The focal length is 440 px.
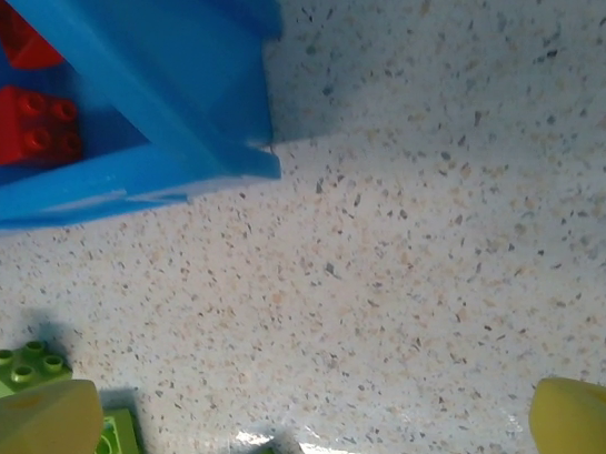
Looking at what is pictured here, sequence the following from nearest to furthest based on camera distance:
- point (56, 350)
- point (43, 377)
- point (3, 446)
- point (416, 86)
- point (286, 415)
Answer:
point (3, 446)
point (416, 86)
point (286, 415)
point (43, 377)
point (56, 350)

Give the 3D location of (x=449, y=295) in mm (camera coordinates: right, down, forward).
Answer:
(51, 24, 150)

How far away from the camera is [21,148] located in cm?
19.0

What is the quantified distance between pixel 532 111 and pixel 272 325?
123 mm

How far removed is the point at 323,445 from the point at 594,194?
0.441ft

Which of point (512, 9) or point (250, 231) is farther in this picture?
point (250, 231)

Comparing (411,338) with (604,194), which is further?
(411,338)

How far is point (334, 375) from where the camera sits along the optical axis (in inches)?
6.69

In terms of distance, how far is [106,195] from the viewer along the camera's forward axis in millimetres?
145

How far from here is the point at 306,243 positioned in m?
0.17

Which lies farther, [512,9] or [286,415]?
[286,415]

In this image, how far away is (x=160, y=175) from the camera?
0.13 m

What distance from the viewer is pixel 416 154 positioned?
15.3 centimetres

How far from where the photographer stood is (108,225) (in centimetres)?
21.8

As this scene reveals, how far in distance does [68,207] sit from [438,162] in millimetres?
136

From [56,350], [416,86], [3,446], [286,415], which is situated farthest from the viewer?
[56,350]

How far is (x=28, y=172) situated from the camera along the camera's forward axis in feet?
0.68

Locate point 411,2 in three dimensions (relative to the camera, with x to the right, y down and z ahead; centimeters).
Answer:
(3.8, -7.8, 15.2)

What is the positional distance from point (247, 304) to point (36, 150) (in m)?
0.12

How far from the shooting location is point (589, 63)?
0.13 meters

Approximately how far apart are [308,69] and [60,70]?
0.13m

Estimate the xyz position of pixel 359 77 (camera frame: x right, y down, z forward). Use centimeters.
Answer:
(2.1, -5.5, 16.1)

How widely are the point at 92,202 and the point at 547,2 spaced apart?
0.544 ft
